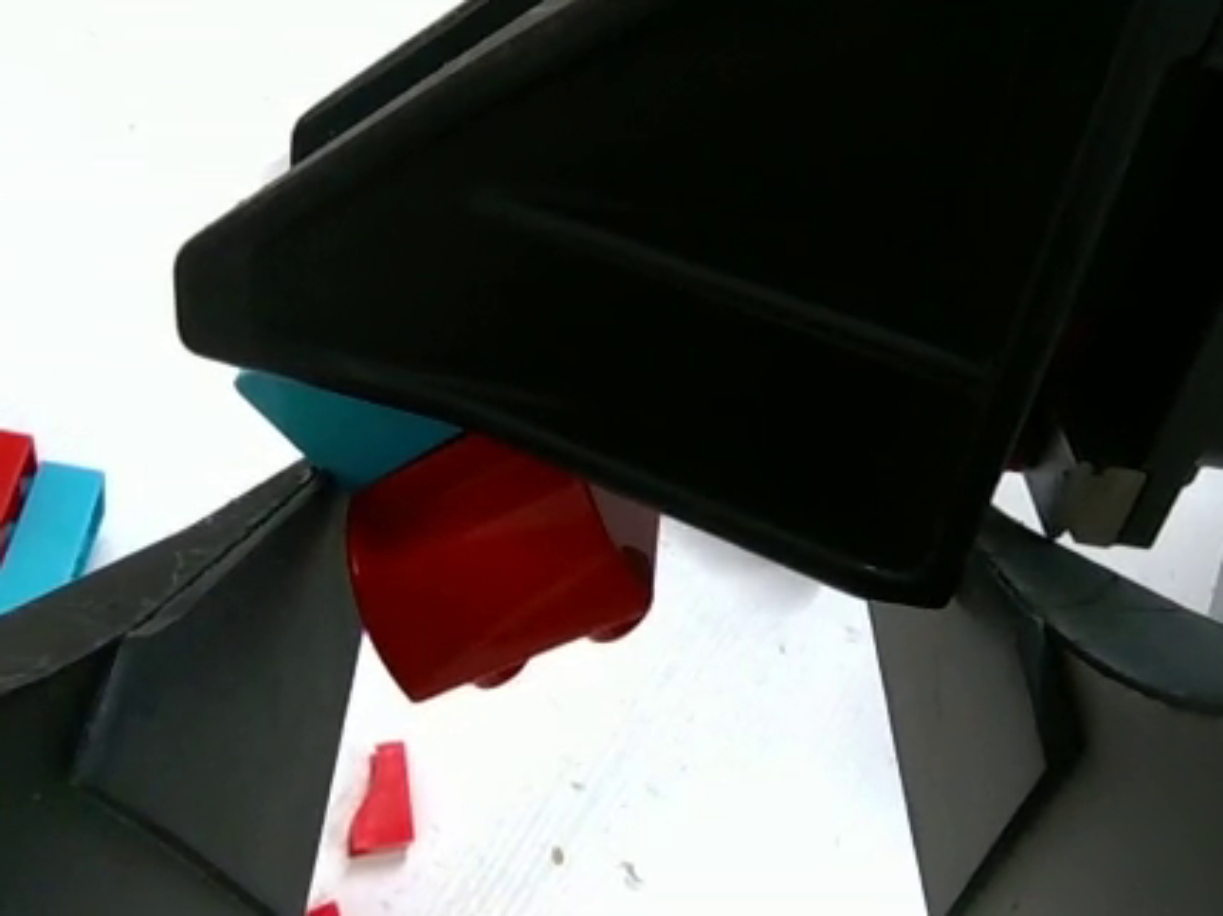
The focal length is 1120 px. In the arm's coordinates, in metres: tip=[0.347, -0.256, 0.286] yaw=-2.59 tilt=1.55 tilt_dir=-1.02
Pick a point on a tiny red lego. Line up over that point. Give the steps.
Tiny red lego: pixel (385, 815)
Where the gripper would land: (612, 461)
Offset right in the image ≈ -0.024 m
Offset up in the image ≈ -0.048 m
Image right, in the arm's axes = (cos(yaw), sin(yaw)) = (cos(-2.59), sin(-2.59)) = (-0.852, -0.524)
Image up, in the arm's axes = (-sin(yaw), cos(yaw)) = (0.524, -0.852)
Move = offset right * image right + offset up * image up = -0.024 * (-0.852, -0.524) + (-0.048) * (0.524, -0.852) = (-0.005, 0.053) m
New position = tip + move = (0.347, -0.256) + (-0.005, 0.053) = (0.342, -0.203) m
Length of the move = sqrt((-0.005)^2 + 0.053^2) = 0.053 m
Lined up already (within 0.02 m)? 0.053 >= 0.02, so no
